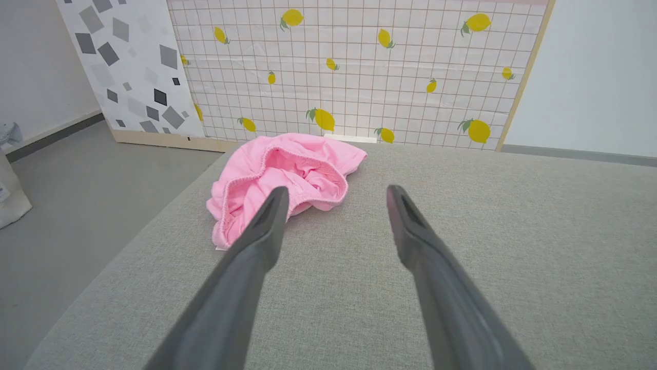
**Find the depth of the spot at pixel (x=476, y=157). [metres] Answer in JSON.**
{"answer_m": 0.436}

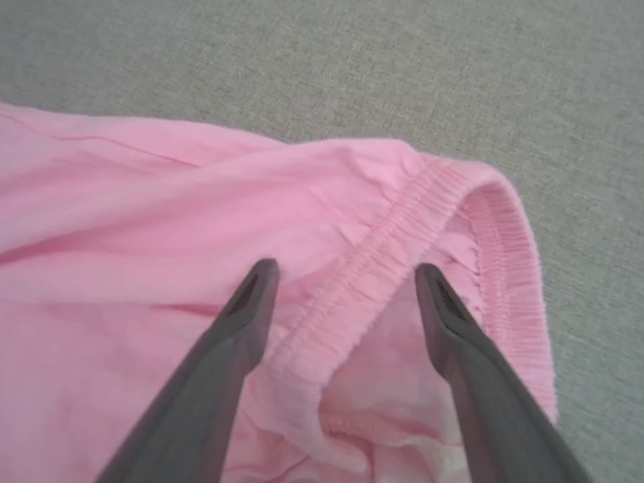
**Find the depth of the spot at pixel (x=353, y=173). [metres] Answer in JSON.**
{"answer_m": 0.118}

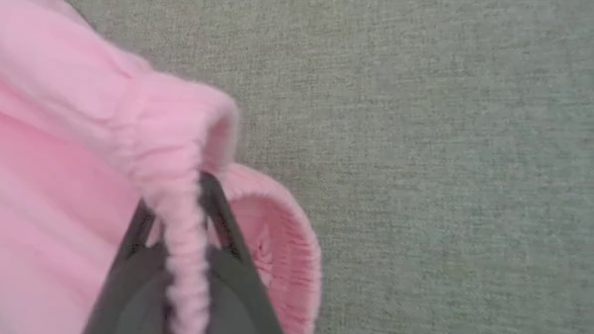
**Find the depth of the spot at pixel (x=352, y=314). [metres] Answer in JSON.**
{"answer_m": 0.155}

